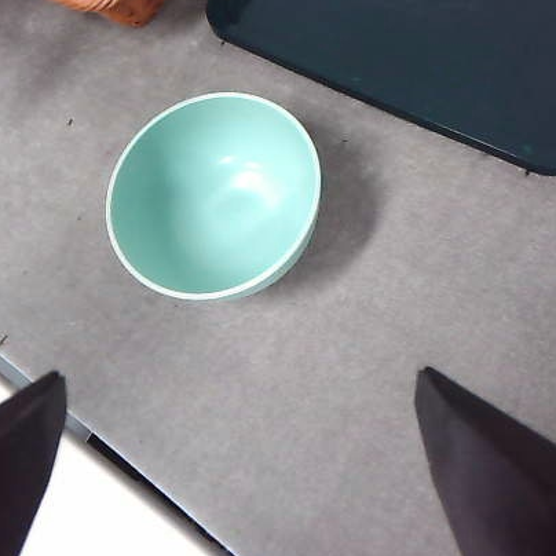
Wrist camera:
Q: Which way should you move, and how far in each direction, so you point directly at the black tray at <503, 29>? No need to be exact. Reply in plain English.
A: To aim the arm at the black tray at <503, 29>, jog it 6 inches right and 2 inches up.
Q: Determine whether the bowl at <216, 186> is within 20 inches of the end-effector fingertips.
A: Yes.
Q: How far back from the lens is the black tray at <503, 29>? No need to be exact. Reply in plain English.
A: Along the camera's viewing axis, the black tray at <503, 29> is 15 inches out.
